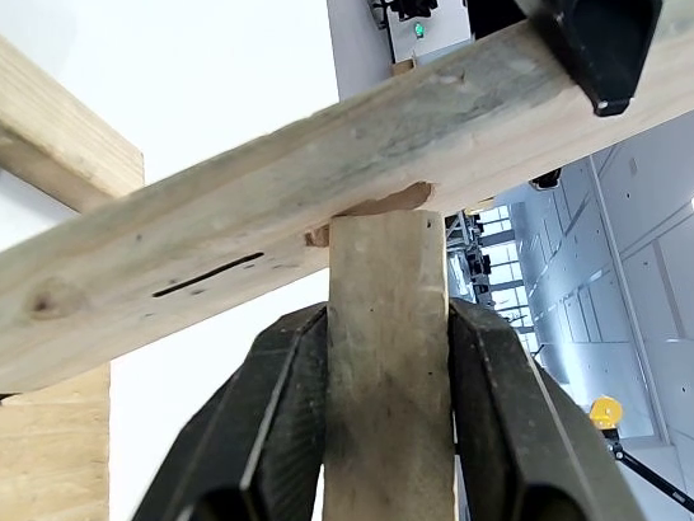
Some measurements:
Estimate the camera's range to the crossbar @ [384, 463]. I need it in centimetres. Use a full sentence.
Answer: The camera sees the crossbar @ [384, 463] at a depth of 7.7 centimetres.
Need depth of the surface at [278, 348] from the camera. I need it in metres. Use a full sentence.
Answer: The surface at [278, 348] lies at roughly 0.072 metres from the camera.
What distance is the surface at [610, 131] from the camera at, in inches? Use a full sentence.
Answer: Measured from the camera, the surface at [610, 131] is 3.9 inches away.
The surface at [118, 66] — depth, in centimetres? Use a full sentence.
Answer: Measured from the camera, the surface at [118, 66] is 22.4 centimetres away.
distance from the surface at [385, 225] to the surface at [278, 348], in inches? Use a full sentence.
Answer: The estimated distance from the surface at [278, 348] to the surface at [385, 225] is 1.5 inches.
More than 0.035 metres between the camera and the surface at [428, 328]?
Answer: Yes.
